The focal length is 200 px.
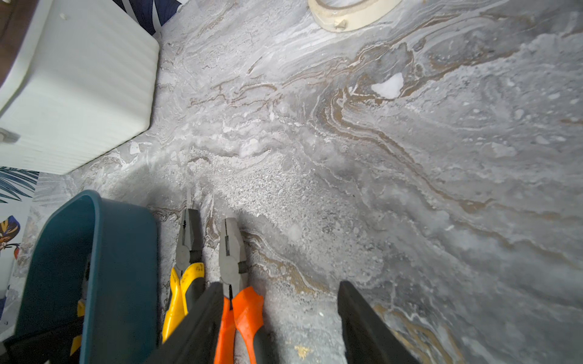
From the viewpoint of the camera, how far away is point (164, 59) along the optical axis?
0.349 m

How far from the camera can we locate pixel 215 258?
0.197 m

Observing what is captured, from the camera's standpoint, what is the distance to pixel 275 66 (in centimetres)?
21.7

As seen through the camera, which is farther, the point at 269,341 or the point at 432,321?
the point at 269,341

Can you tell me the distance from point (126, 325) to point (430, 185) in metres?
0.274

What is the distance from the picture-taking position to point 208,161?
23.4 centimetres

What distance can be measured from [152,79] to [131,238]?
24.0cm

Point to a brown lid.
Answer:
(13, 30)

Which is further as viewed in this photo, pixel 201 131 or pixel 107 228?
pixel 201 131

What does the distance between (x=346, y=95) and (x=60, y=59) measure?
30.6 cm

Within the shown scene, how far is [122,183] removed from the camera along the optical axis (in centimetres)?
31.9

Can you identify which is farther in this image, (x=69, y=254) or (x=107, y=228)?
(x=69, y=254)

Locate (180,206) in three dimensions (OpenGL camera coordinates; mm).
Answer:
(-120, -31, -239)

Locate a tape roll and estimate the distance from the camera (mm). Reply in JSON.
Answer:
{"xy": [350, 12], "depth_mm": 169}

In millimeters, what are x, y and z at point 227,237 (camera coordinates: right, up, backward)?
(-47, -47, -175)

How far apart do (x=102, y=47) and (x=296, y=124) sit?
0.281 m

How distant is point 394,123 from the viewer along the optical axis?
0.147 meters

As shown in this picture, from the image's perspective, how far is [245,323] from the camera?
14.4 cm

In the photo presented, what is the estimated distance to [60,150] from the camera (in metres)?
0.332
